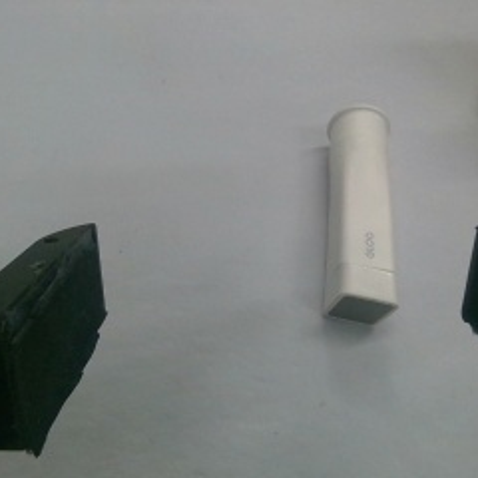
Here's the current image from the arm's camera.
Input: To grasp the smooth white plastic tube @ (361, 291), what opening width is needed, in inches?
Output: I'd put it at 0.9 inches.
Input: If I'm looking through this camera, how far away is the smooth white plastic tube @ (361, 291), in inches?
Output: Close to 5.4 inches.
